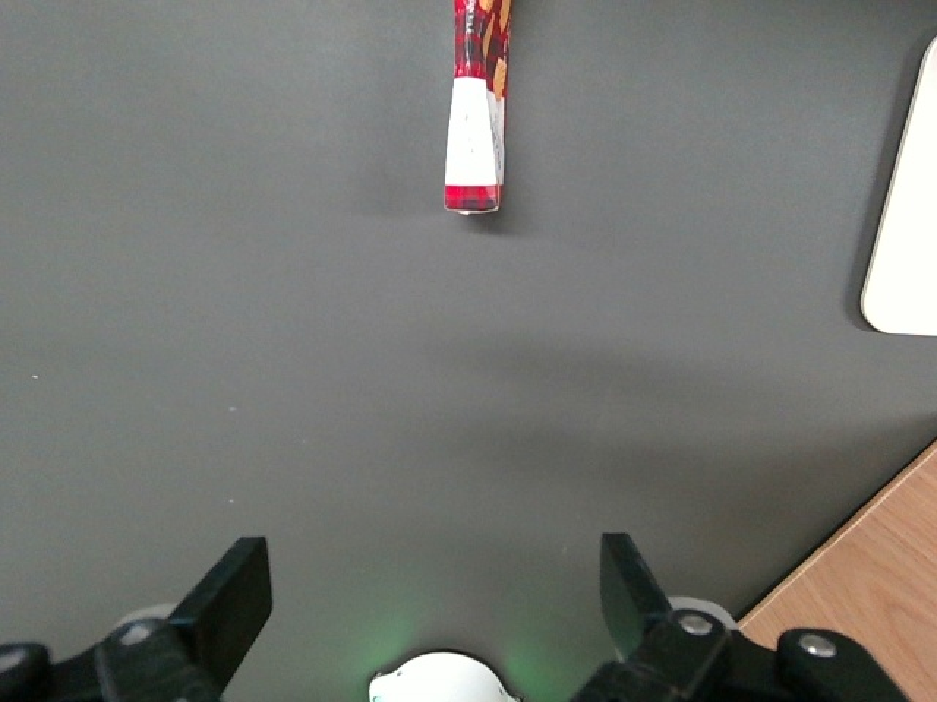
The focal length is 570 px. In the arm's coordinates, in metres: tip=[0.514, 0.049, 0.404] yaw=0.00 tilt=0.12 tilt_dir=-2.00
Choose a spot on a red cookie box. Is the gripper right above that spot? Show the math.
Red cookie box: pixel (476, 125)
Where the gripper would land: (478, 299)
Error right in the picture ≈ 0.004 m
Error up in the picture ≈ 0.145 m
Picture right, in the arm's axes = (cos(yaw), sin(yaw)) = (cos(0.00), sin(0.00)) = (1.000, 0.000)
Picture up, in the arm's axes = (-sin(yaw), cos(yaw)) = (0.000, 1.000)
Move = error right · picture right + error up · picture up = 0.004 · (1.000, 0.000) + 0.145 · (0.000, 1.000) = (0.004, 0.145) m
Target = tip + move = (0.514, 0.049) + (0.004, 0.145) = (0.518, 0.194) m
Length of the move = √(0.004² + 0.145²) = 0.145 m
Lined up (within 0.02 m)? 0.145 ≥ 0.02, so no
